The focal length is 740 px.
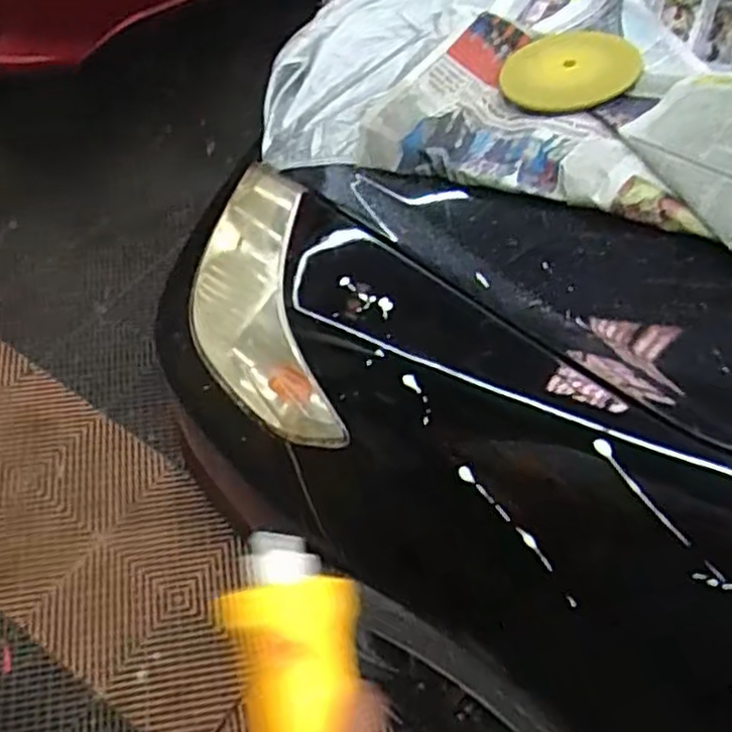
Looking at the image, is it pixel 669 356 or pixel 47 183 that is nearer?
pixel 669 356

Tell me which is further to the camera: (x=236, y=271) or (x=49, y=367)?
(x=49, y=367)

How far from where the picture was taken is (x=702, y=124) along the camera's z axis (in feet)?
2.17

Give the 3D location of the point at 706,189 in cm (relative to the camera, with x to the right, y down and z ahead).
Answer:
(29.6, -15.4, 64.0)

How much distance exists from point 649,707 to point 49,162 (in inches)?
76.65

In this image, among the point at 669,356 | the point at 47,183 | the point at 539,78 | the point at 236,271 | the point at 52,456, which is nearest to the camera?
the point at 669,356

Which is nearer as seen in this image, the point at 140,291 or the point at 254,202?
the point at 254,202

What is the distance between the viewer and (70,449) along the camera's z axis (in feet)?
5.07

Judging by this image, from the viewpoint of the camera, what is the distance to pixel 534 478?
2.645 ft

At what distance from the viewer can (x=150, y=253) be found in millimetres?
1869

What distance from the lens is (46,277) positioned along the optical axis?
1.81m

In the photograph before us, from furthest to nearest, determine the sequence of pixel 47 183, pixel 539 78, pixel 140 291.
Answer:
1. pixel 47 183
2. pixel 140 291
3. pixel 539 78

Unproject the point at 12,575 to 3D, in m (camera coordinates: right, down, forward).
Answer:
(-0.673, 0.398, 1.401)

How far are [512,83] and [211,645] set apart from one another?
3.564 feet

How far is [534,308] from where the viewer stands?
67.5 centimetres

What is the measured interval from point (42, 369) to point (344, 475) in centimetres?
105.4

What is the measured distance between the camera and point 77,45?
1.64 meters

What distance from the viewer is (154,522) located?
147.4 cm

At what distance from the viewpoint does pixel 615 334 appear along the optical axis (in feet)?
2.09

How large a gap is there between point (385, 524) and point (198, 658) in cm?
66.3

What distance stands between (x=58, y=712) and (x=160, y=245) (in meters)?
1.09

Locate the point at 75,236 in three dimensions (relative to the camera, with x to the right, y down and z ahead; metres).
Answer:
(-0.747, -0.333, 1.891)

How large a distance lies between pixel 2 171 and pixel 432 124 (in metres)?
1.55
